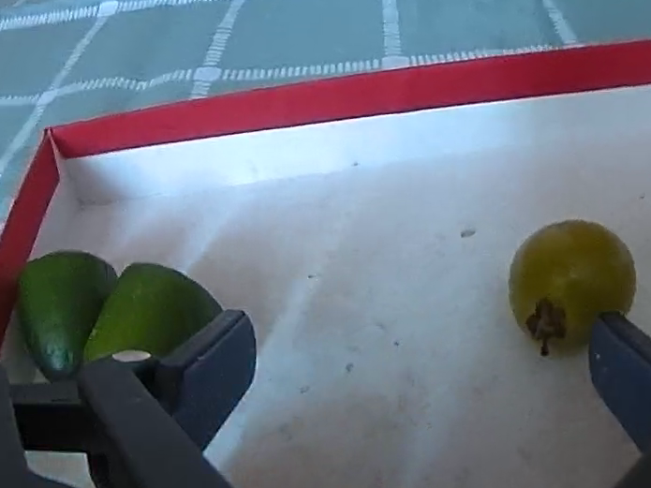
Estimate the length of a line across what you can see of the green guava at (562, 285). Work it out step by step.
Real span: about 3.4 cm
Edges: (516, 322), (621, 240)
Span in the image = sqrt((621 - 516)^2 + (322 - 240)^2) = 133 px
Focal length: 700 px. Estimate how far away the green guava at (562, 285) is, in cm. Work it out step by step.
Depth = focal length * real span / span in the image = 700 * 3.4 / 133 = 17.9 cm
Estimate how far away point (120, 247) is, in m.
0.221
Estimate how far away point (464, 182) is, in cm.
24.4
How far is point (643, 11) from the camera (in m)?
0.374
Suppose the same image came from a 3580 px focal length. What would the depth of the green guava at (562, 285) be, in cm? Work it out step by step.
Depth = focal length * real span / span in the image = 3580 * 3.4 / 133 = 91.5 cm
